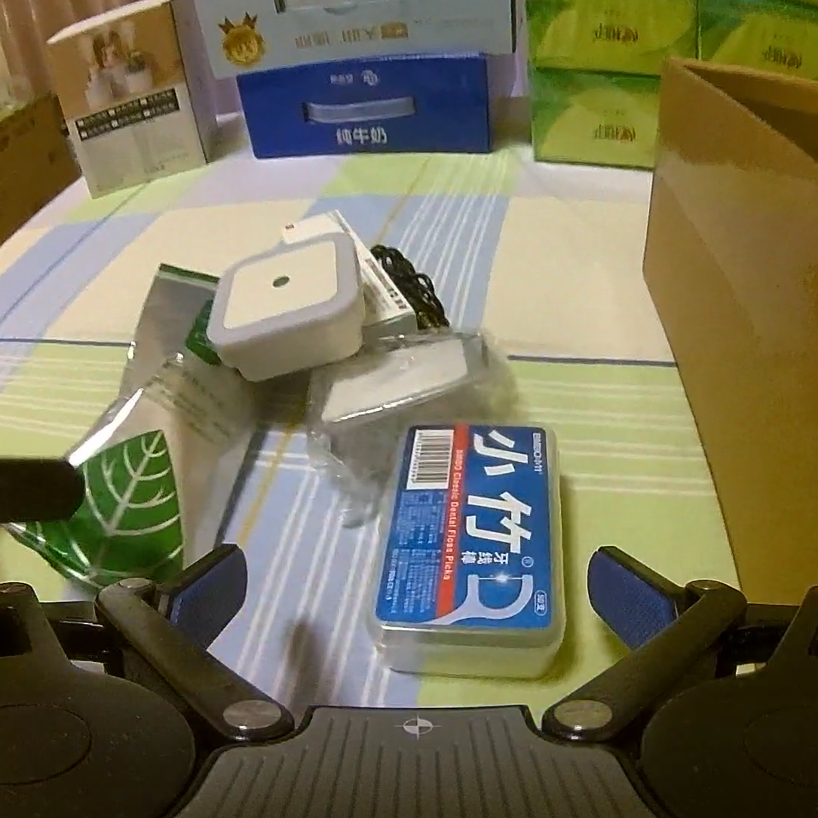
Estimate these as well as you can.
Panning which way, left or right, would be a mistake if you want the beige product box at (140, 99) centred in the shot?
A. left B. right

B

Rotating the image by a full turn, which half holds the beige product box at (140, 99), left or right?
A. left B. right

A

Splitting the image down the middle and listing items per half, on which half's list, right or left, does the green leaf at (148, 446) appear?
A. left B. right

A

